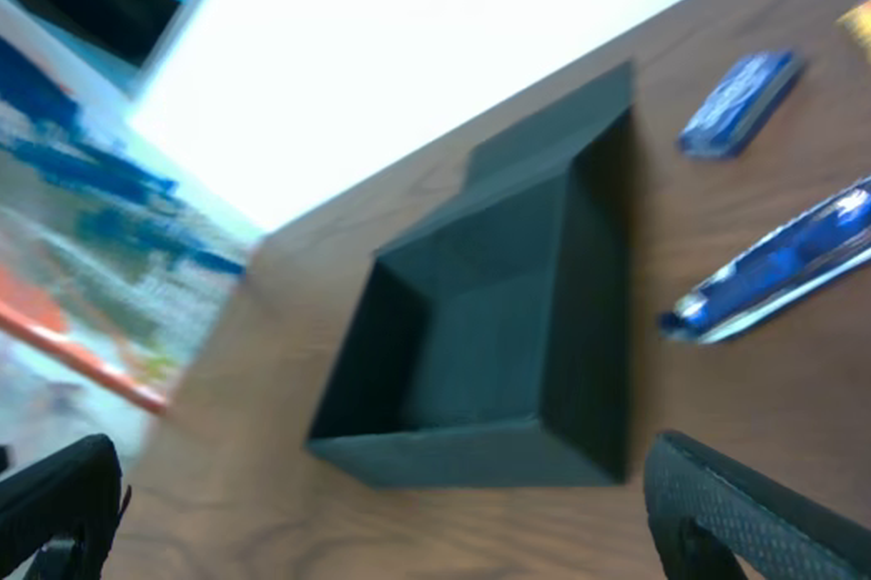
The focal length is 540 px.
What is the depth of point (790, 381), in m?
0.26
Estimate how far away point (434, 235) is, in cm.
43.9
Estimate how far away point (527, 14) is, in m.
0.59
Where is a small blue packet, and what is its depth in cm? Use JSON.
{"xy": [747, 97], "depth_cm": 35.2}
